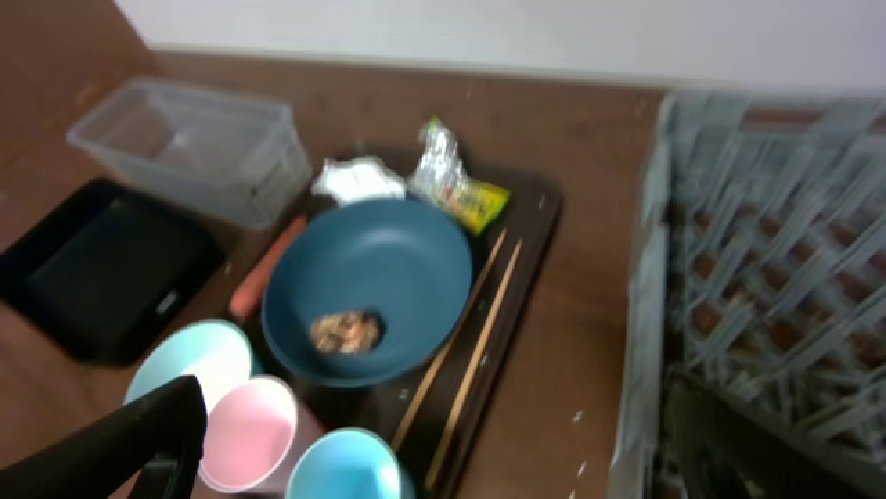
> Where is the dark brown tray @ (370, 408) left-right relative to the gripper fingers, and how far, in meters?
0.062 m left.
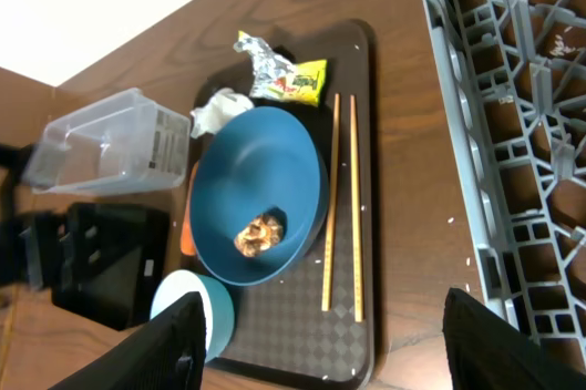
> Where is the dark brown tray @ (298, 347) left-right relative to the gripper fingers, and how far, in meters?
0.033 m left.
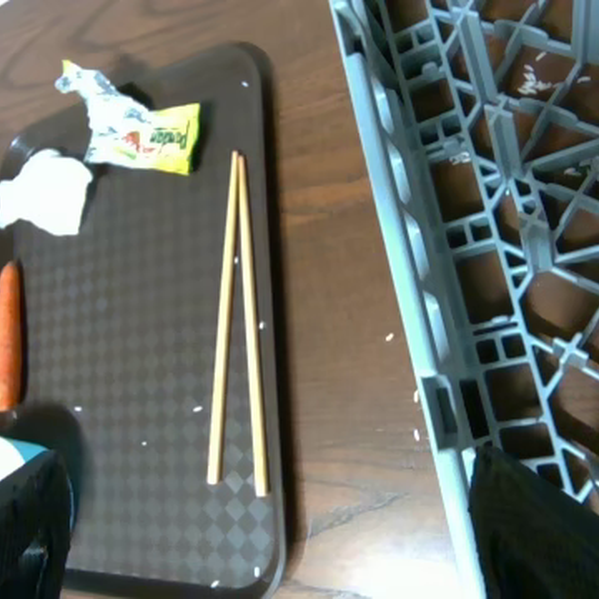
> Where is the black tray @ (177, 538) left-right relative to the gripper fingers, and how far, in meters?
0.070 m left.
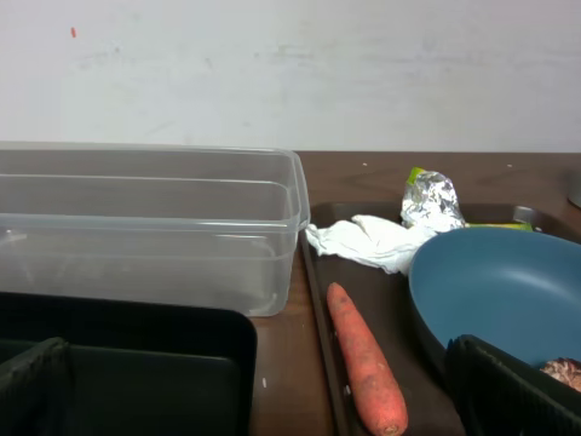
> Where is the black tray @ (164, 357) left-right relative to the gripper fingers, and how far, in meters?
0.070 m left.
